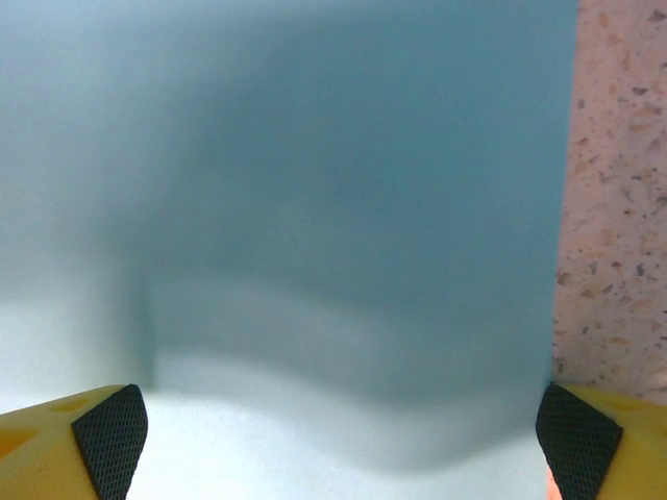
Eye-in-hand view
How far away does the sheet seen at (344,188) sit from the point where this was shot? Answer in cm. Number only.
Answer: 8.5
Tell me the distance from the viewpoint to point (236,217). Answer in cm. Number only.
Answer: 9.0
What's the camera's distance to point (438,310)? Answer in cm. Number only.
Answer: 8.9
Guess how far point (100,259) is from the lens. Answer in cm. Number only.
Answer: 9.6
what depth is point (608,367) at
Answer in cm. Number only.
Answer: 8.8
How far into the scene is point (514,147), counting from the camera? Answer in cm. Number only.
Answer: 7.9
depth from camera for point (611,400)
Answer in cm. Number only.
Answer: 7.9
